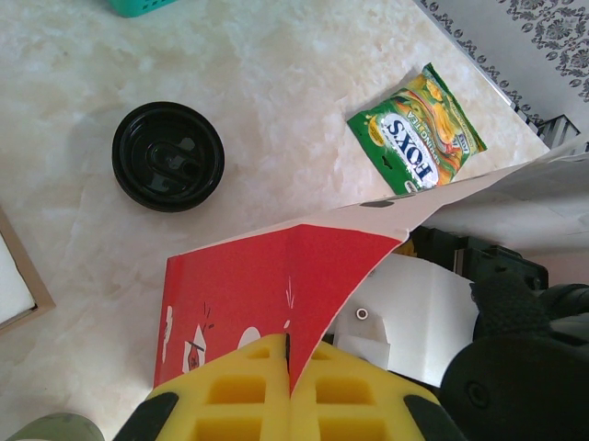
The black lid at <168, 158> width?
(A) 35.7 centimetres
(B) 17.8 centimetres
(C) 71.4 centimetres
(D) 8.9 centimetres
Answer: (D) 8.9 centimetres
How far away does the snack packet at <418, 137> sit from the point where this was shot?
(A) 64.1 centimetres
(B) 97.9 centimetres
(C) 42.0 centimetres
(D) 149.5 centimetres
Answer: (C) 42.0 centimetres
